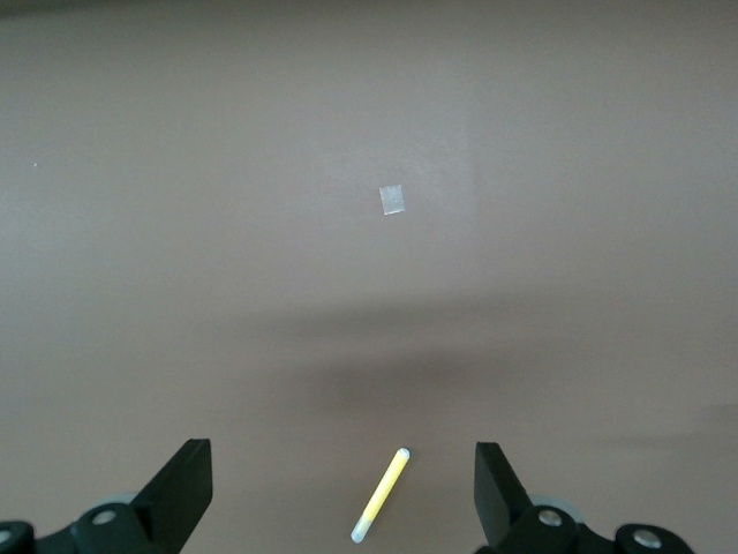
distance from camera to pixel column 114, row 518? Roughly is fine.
Close to 4 in.

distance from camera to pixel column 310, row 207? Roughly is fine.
Close to 20 in.

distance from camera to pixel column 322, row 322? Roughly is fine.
Close to 21 in.

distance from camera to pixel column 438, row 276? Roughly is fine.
Close to 20 in.

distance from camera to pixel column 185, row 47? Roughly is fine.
Close to 20 in.

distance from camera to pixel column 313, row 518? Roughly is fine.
Close to 22 in.

